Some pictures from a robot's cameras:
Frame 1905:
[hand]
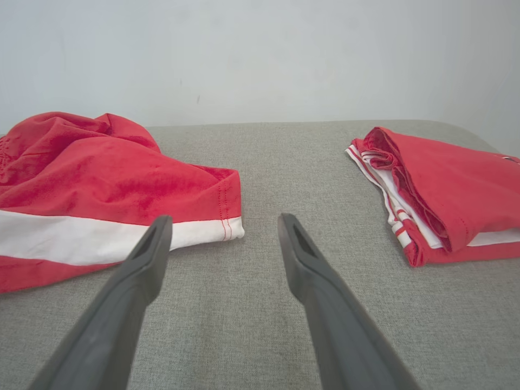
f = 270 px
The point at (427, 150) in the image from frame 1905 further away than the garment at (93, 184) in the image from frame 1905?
Yes.
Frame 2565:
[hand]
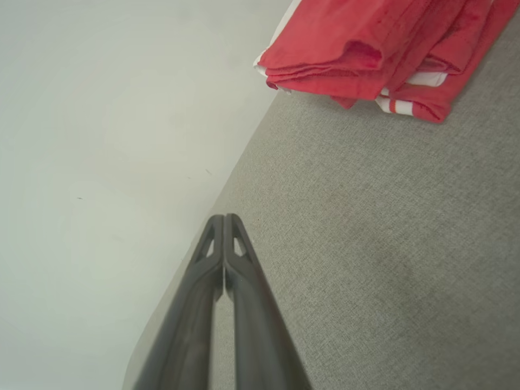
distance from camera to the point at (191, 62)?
52.6 centimetres.
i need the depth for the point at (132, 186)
58.6 centimetres.
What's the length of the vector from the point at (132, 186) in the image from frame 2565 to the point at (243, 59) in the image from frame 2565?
36.3 centimetres.
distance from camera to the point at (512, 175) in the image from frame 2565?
14.1 centimetres.
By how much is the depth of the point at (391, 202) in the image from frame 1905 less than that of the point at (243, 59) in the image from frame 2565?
28.7 centimetres.
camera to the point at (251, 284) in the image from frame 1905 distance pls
19.8 centimetres.
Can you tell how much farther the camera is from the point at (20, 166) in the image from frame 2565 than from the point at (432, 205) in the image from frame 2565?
32.6 centimetres.
